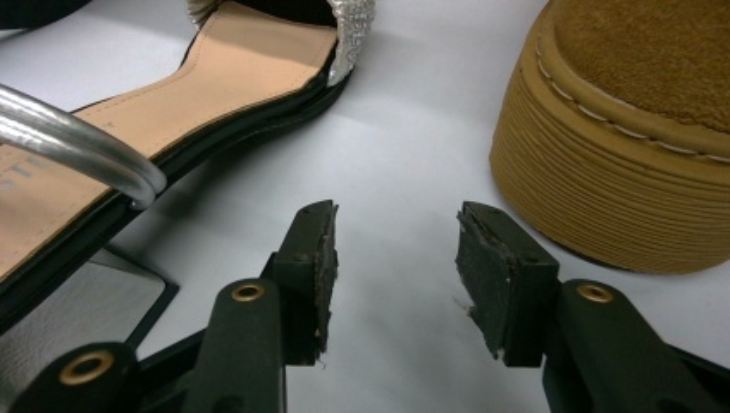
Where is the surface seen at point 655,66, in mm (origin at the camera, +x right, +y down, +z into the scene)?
(63, -30, 81)

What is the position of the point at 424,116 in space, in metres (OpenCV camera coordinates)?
(0.026, -0.039, 0.161)

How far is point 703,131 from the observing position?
82 mm

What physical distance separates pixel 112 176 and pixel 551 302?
0.096 m

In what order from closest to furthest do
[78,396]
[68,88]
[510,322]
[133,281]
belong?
1. [78,396]
2. [510,322]
3. [133,281]
4. [68,88]

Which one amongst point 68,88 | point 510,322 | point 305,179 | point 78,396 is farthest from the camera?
point 68,88

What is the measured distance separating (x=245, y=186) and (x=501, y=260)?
0.356ft

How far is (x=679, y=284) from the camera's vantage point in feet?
0.373

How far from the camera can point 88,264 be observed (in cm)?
9.6

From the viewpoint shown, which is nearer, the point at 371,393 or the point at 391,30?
the point at 371,393

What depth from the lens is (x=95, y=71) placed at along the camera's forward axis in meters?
0.201

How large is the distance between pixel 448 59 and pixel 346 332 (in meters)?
0.136

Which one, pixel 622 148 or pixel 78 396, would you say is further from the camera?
pixel 622 148

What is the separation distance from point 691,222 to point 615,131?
0.099 feet

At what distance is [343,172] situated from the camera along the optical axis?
148 millimetres

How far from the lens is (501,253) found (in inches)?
2.83

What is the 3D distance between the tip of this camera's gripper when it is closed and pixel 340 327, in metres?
0.035

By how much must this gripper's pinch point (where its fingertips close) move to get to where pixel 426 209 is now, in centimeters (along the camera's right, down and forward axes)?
(1.4, -0.5, 2.3)

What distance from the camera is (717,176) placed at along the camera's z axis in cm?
8.4

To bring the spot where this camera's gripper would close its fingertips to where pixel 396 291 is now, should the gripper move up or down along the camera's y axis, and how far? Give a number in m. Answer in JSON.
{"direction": "down", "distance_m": 0.021}

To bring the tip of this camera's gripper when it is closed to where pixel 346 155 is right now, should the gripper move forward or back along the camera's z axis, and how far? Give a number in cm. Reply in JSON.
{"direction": "forward", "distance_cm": 4.1}

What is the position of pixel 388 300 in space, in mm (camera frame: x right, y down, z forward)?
(8, 30, 119)

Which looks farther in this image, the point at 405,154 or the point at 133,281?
the point at 405,154

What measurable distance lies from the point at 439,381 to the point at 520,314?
0.158 feet

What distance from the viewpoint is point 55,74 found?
0.203 m

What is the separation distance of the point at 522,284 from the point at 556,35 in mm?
77

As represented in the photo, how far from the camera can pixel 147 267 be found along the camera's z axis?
131 mm
